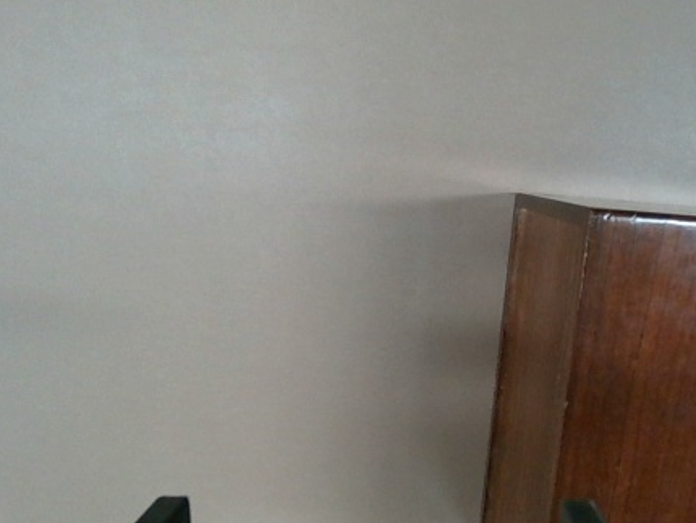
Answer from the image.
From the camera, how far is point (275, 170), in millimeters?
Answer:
552 mm.
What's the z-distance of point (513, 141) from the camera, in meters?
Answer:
Approximately 0.534 m.
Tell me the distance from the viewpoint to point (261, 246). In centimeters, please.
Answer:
Looks like 56.3 cm.
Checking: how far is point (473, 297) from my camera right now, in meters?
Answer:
Depth: 0.556 m.
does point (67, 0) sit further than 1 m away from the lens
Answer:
No.
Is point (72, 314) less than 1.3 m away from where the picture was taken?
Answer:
Yes.
